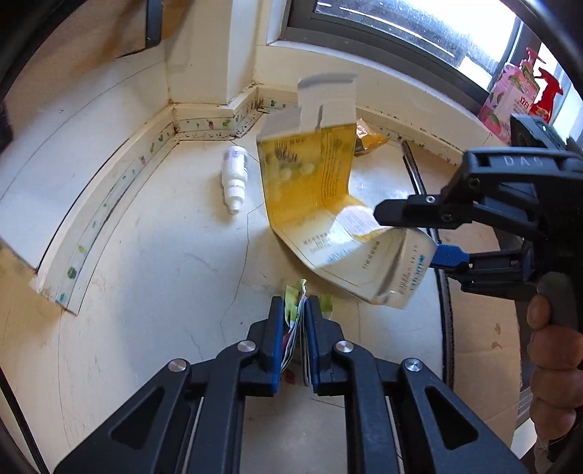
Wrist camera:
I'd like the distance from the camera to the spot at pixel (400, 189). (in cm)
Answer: 25.3
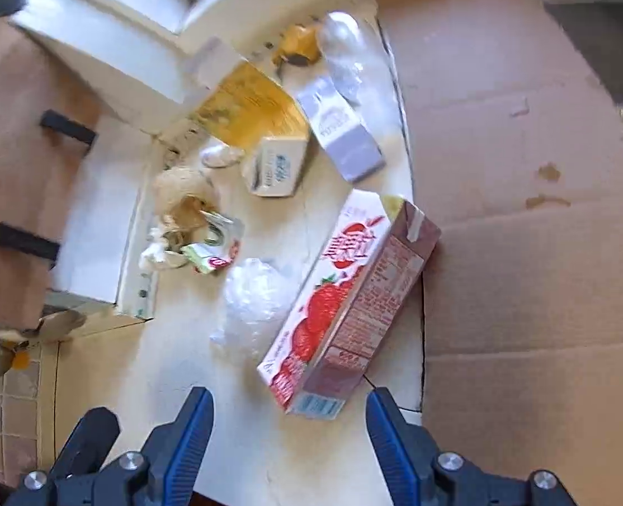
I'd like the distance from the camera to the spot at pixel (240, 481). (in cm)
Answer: 23.1
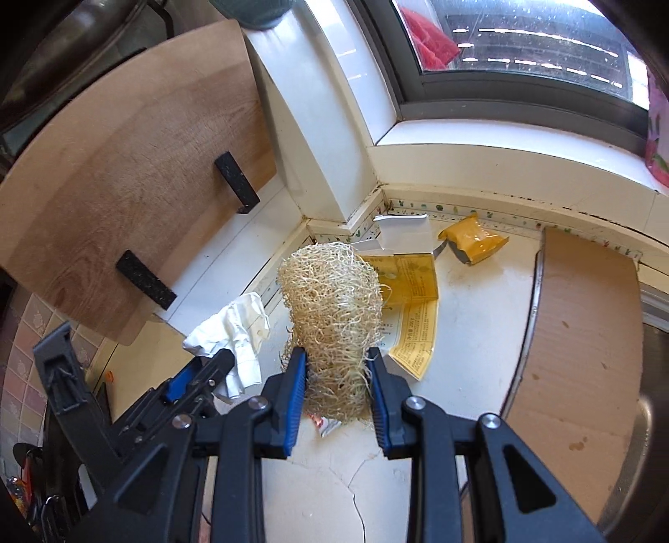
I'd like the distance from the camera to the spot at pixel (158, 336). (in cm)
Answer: 47.2
